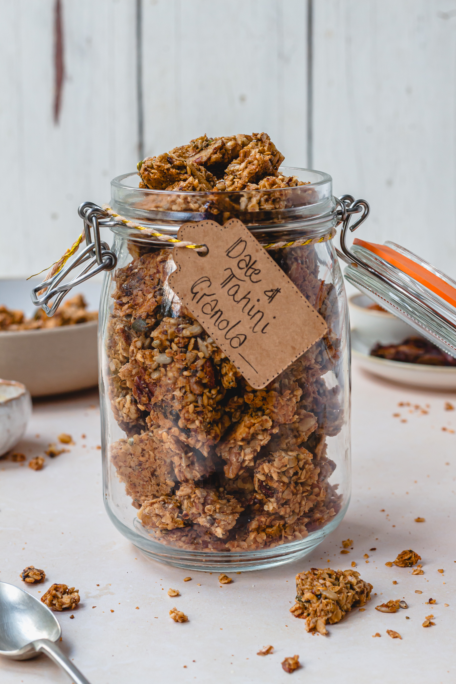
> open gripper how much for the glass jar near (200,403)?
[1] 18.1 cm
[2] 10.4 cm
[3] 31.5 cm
2
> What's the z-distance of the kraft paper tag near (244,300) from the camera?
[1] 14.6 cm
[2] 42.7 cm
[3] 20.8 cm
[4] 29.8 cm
2
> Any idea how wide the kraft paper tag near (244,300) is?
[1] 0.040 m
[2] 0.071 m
1
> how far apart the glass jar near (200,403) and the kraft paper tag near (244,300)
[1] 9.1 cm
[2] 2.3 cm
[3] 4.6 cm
3
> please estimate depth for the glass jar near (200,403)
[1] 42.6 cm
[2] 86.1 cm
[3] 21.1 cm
1
